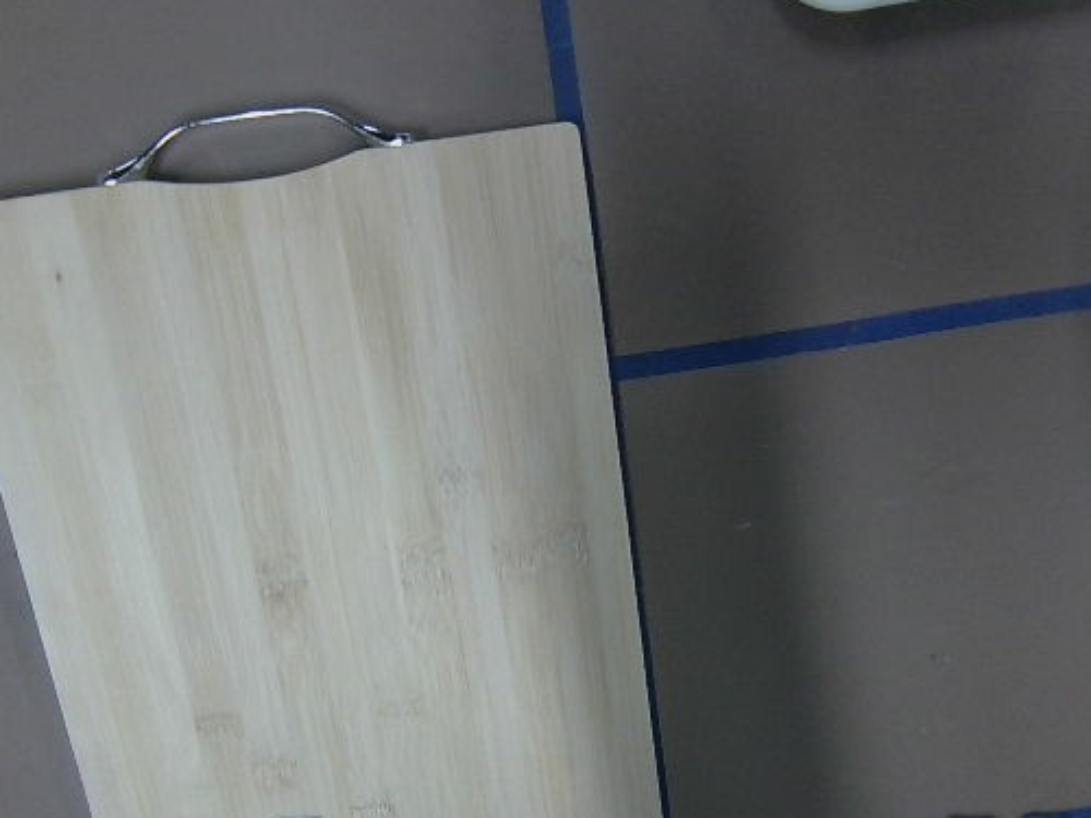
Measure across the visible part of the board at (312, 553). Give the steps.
True size: about 24.0 cm
Edge pixels: (31, 592), (623, 510)
Size in the image = sqrt((623 - 31)^2 + (592 - 510)^2) = 598 px
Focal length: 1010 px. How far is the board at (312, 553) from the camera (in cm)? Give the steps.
Depth = focal length * true size / size in the image = 1010 * 24.0 / 598 = 40.5 cm
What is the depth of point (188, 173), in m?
0.374
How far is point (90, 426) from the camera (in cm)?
38.8
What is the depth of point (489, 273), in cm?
38.1
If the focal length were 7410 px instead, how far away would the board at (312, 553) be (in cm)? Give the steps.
Depth = focal length * true size / size in the image = 7410 * 24.0 / 598 = 297.4 cm
